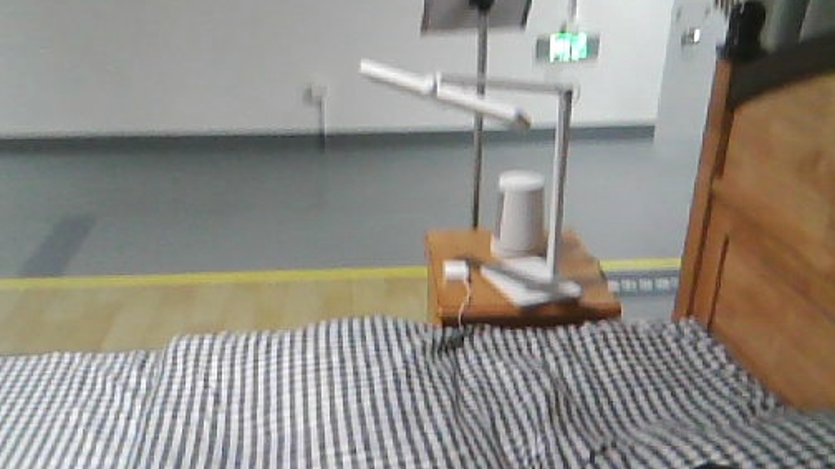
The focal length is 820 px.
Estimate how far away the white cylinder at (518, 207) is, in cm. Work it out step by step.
True span ≈ 19.8 cm
Edge pixels: (518, 171), (518, 256)
Span in the image = 256 - 171 = 85 px
Distance = focal length · true span / span in the image = 820 · 19.8 / 85 = 191.0 cm
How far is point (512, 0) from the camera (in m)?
2.127
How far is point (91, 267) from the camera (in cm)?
317.5
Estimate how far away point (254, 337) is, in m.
1.459
